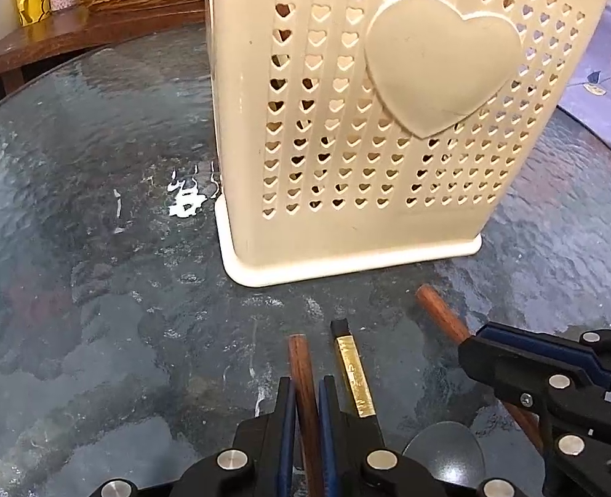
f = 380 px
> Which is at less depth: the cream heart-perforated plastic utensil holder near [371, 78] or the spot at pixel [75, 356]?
the cream heart-perforated plastic utensil holder near [371, 78]
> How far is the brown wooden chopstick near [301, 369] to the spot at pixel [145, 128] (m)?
roughly 0.214 m
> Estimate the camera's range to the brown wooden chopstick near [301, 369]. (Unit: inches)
roughly 5.1 in
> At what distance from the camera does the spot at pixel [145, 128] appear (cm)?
roughly 25.0 cm
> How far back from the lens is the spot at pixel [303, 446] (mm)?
roughly 112 mm
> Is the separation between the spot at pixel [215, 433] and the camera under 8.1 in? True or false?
true
